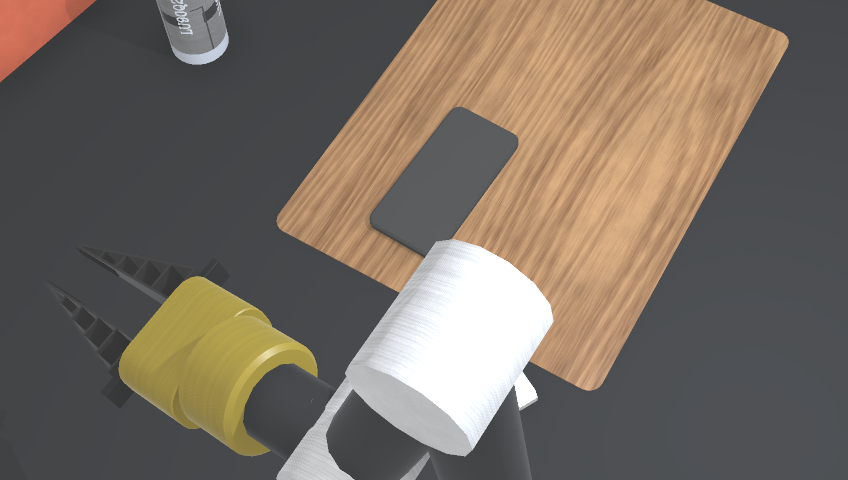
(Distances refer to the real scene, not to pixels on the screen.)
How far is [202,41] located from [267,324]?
1.387 feet

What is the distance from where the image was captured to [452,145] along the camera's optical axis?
3.333 ft

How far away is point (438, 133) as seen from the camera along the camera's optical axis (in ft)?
3.353

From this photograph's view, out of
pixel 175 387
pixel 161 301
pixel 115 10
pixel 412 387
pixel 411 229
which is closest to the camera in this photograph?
pixel 412 387

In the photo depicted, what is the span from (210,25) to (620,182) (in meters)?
0.386

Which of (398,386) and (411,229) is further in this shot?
(411,229)

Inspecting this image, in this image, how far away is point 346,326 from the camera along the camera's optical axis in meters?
0.946

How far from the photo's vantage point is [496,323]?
48.9cm

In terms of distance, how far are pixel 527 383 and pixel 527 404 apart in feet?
0.054

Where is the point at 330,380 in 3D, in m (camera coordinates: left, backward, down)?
(0.074, -0.923, 0.111)

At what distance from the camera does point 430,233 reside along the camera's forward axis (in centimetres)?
97.5

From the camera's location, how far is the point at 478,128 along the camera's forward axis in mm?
1024

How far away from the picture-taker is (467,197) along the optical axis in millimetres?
991

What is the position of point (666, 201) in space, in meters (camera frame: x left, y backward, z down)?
(-0.206, -0.996, -0.033)

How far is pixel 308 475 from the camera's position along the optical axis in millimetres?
608

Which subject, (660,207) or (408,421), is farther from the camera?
(660,207)

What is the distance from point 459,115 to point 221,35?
0.754ft
